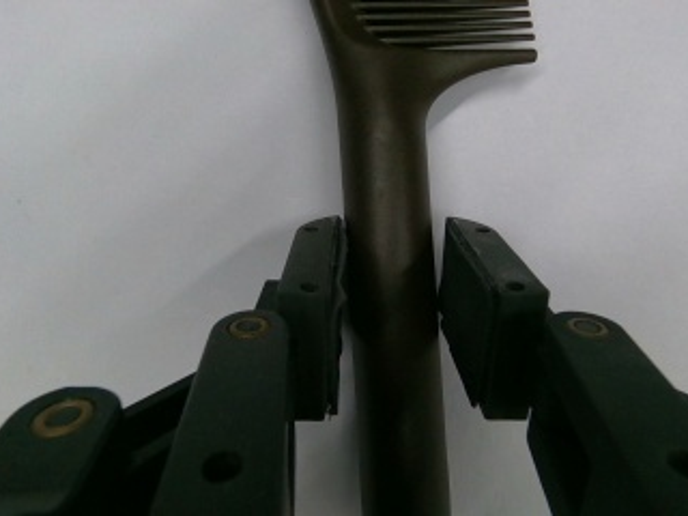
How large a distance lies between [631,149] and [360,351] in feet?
0.261

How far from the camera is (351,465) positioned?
11.3 centimetres

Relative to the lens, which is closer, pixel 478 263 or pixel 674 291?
pixel 478 263

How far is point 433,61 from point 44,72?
91 mm

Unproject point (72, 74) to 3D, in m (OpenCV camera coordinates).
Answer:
(-0.064, -0.043, 0.112)

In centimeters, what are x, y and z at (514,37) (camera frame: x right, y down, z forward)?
(3.8, -5.0, 10.3)

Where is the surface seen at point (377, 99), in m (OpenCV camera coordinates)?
(0.006, -0.030, 0.089)

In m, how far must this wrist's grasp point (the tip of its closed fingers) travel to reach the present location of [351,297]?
0.024

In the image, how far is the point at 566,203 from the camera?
0.108 meters

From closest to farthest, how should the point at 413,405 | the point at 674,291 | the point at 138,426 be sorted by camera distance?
1. the point at 138,426
2. the point at 413,405
3. the point at 674,291

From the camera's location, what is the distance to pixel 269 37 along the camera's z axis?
0.110 m

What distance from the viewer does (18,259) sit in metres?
0.114

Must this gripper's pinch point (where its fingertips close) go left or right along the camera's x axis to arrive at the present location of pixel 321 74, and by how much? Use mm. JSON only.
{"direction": "left", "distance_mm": 20}

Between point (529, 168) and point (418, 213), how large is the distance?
37 millimetres

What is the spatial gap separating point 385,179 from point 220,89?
0.050 m

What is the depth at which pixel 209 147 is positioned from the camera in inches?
4.38

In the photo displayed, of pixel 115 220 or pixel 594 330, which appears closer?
pixel 594 330

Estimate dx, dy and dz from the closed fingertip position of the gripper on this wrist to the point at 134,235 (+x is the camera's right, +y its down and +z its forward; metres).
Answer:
(-0.064, -0.007, 0.002)

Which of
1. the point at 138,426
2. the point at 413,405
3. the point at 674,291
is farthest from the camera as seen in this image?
the point at 674,291

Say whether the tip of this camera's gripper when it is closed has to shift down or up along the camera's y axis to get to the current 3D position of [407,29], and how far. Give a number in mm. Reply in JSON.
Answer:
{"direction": "up", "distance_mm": 48}

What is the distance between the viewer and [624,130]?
0.350 ft

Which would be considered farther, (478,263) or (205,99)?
(205,99)

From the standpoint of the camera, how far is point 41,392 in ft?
0.377

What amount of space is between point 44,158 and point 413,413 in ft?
0.338

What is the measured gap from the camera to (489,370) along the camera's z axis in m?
0.073

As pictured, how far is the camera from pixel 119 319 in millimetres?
114
